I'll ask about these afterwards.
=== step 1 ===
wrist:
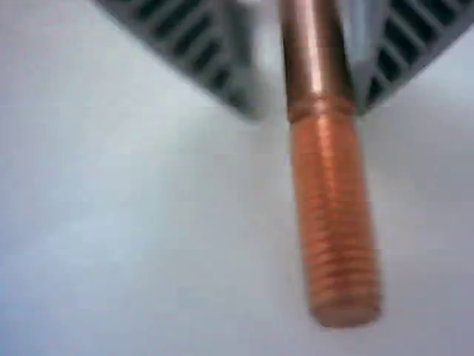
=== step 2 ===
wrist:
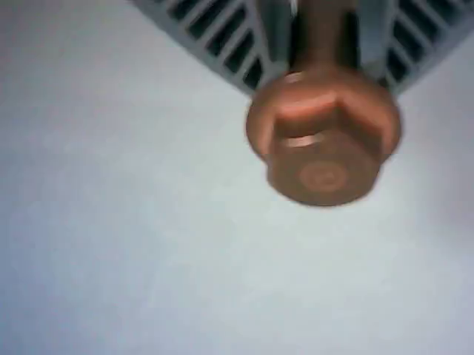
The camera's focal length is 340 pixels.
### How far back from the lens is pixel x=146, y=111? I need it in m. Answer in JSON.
{"estimate_m": 0.150}

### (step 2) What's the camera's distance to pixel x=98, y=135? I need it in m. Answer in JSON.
{"estimate_m": 0.151}

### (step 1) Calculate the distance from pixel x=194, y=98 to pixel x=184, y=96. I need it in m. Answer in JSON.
{"estimate_m": 0.003}

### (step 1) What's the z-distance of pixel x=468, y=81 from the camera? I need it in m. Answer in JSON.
{"estimate_m": 0.091}

